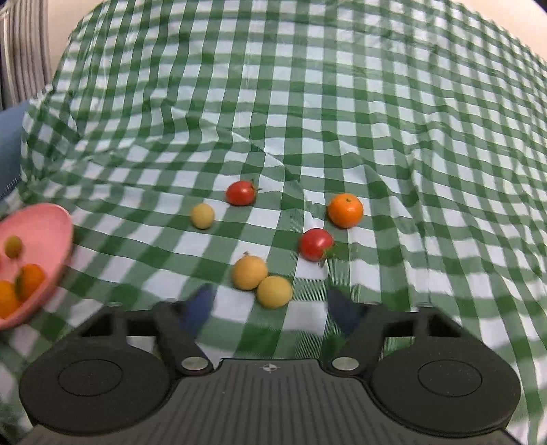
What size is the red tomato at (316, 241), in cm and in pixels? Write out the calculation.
Physical span ≈ 3.1 cm
Edges: (308, 260), (323, 229)
Span in the image = √((323 − 308)² + (260 − 229)²) = 34 px
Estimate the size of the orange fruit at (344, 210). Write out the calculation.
Physical span ≈ 3.8 cm
Edges: (330, 200), (359, 220)
Span in the image = √((359 − 330)² + (220 − 200)²) = 35 px
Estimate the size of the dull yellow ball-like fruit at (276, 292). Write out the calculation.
Physical span ≈ 2.7 cm
Edges: (256, 292), (292, 292)
Span in the image = 292 − 256 = 36 px
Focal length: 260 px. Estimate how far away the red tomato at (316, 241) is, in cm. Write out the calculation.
Depth = focal length × physical span / span in the image = 260 × 3.1 / 34 = 23.7 cm
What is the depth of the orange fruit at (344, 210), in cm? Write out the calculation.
Depth = focal length × physical span / span in the image = 260 × 3.8 / 35 = 28.2 cm
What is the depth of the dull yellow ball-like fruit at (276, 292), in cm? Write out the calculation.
Depth = focal length × physical span / span in the image = 260 × 2.7 / 36 = 19.5 cm
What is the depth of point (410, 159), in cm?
35.0
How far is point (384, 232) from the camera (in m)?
0.266
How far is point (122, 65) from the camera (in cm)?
42.0
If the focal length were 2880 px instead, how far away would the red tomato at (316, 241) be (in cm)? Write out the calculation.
Depth = focal length × physical span / span in the image = 2880 × 3.1 / 34 = 262.6 cm
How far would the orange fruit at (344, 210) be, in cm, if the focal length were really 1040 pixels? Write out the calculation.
Depth = focal length × physical span / span in the image = 1040 × 3.8 / 35 = 112.9 cm
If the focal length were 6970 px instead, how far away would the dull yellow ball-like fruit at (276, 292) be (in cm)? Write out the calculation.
Depth = focal length × physical span / span in the image = 6970 × 2.7 / 36 = 522.8 cm
